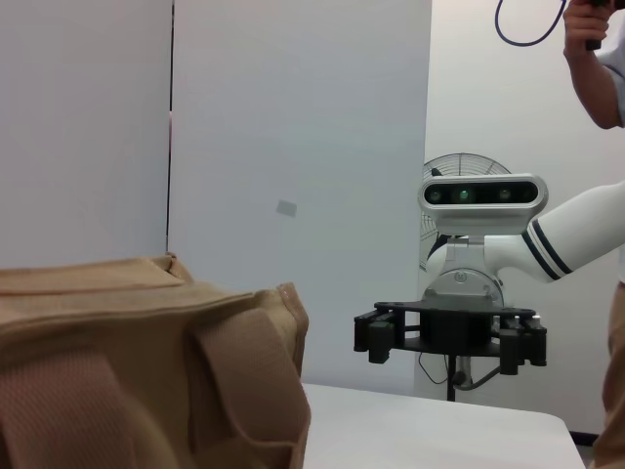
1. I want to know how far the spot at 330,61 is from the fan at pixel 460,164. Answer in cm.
192.6 cm
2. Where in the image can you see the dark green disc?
There isn't a dark green disc in this view.
